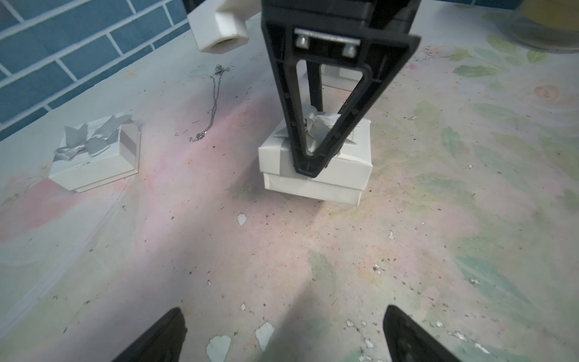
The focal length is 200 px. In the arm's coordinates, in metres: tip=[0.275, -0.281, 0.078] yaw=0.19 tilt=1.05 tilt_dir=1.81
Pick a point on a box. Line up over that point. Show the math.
Box: at (85, 172)
Where the gripper would land: (291, 319)
Error right in the image ≈ -0.218 m
Error up in the image ≈ 0.127 m
Image right, in the arm's axes = (cos(yaw), sin(yaw)) = (cos(0.19), sin(0.19)) = (0.982, 0.189)
Image up, in the arm's axes = (-sin(yaw), cos(yaw)) = (-0.189, 0.982)
Move = error right × image right + error up × image up = -0.218 × (0.982, 0.189) + 0.127 × (-0.189, 0.982) = (-0.238, 0.084) m
Goal = tip + move = (0.275, -0.281) + (-0.238, 0.084) = (0.037, -0.197) m
Length of the move = √((-0.238)² + 0.084²) = 0.252 m
Lined up before moving (within 0.02 m)? 0.252 ≥ 0.02, so no
